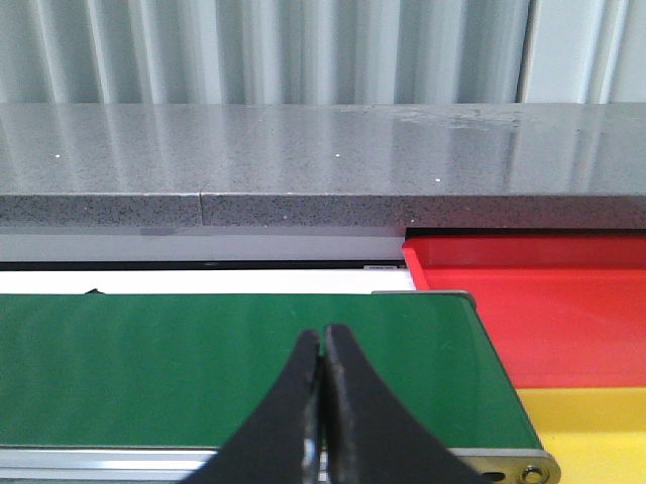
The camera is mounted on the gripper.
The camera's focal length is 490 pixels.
Q1. The yellow tray near (593, 428) — how far ahead of the fingertips along the approach axis (inches)? No need to be exact. Answer in a sentence.
A1. The gripper's remaining advance to be level with the yellow tray near (593, 428) is 7 in.

Q2. Wrist camera view: which way, up or down, to aim the gripper at the yellow tray near (593, 428)? Answer in a sentence.
A2. As shown by the wrist cam, the gripper reaches the yellow tray near (593, 428) in aim by moving down.

Q3. If we only count the gripper's forward direction, how far is the red tray near (561, 299) from the fingertips (inches)? No need to be exact. Answer in a sentence.
A3. The along-axis distance from the fingertips to the red tray near (561, 299) works out to 13 in.

Q4. Please say if the yellow tray near (593, 428) is on the left or right of the tool. Answer in a sentence.
A4. For alignment with the yellow tray near (593, 428), the direction of travel is right.

Q5. How far do I need to slide sideways to line up with the red tray near (561, 299) (inches)? No need to be exact. Answer in a sentence.
A5. The left-right offset of the red tray near (561, 299) with respect to the end effector is 9 in right.

